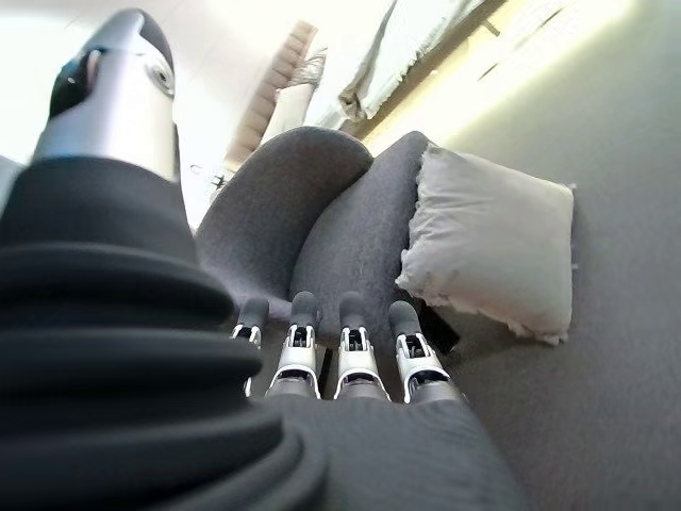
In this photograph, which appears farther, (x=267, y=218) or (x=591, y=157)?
(x=267, y=218)

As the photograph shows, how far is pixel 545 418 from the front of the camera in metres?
0.652

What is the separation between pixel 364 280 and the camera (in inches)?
28.97

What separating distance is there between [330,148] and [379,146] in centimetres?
99.7

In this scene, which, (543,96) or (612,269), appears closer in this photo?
(612,269)

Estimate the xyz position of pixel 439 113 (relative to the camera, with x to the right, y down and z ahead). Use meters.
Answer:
(0.562, -0.554, 1.503)

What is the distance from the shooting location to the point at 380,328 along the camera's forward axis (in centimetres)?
67.9

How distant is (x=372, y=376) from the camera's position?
12.4cm

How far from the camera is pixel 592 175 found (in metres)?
0.790

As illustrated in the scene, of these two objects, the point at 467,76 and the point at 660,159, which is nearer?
the point at 660,159

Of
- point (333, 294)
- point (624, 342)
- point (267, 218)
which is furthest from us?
point (267, 218)

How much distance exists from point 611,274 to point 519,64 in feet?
2.876

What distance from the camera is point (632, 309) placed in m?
0.615

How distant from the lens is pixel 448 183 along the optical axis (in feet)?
2.405

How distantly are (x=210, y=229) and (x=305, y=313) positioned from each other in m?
1.094

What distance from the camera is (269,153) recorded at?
1143 millimetres

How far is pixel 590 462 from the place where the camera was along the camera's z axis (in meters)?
0.570

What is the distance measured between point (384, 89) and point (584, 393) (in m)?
1.438

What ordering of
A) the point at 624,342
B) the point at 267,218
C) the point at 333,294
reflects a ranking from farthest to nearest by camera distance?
the point at 267,218 → the point at 333,294 → the point at 624,342

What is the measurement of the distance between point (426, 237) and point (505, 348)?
341 mm

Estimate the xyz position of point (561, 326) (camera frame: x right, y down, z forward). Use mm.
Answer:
(490, 178, 670)

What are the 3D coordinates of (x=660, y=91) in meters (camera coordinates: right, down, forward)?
(0.771, -0.325, 0.746)

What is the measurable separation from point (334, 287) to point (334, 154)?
1.434 ft
